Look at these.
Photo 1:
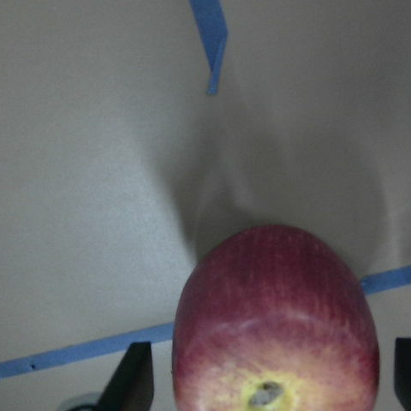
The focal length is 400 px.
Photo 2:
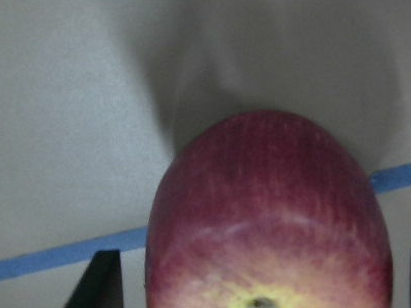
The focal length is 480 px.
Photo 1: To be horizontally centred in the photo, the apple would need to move left.
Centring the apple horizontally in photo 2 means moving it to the left.
